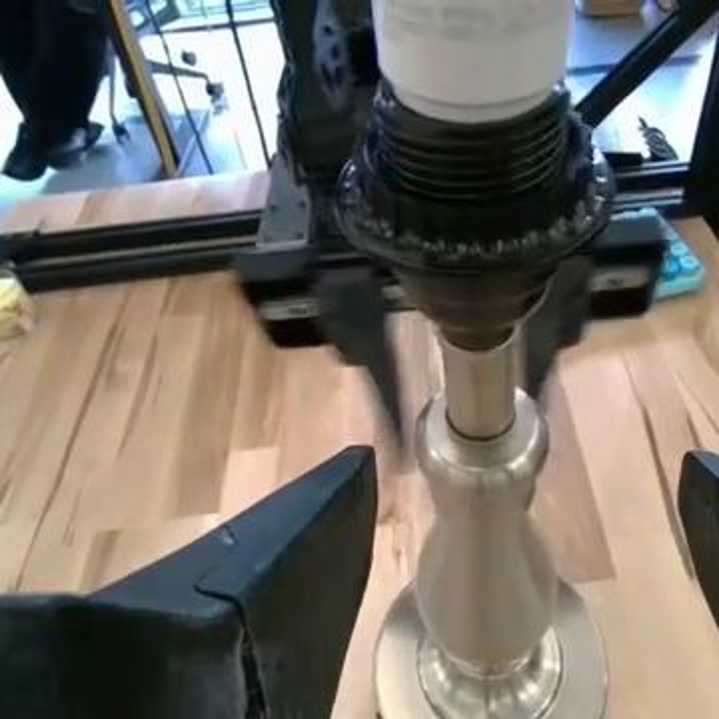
TCP correction for the black socket seen at 474,190 (centimetres): left by 0.5 and up by 4.1
fingertip plane to the black socket seen at 474,190 (centimetres): 6.7
